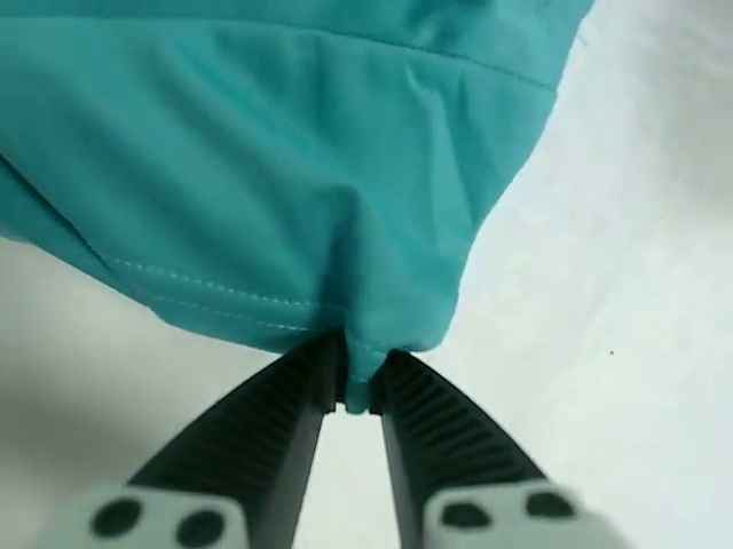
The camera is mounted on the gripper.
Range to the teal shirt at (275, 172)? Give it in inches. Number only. 5.3
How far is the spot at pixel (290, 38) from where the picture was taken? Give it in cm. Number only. 12.9
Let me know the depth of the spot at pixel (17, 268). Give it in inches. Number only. 6.0
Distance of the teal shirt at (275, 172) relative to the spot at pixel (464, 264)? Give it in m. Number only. 0.059
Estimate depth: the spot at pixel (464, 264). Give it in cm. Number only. 15.0
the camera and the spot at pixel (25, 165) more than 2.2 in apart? Yep
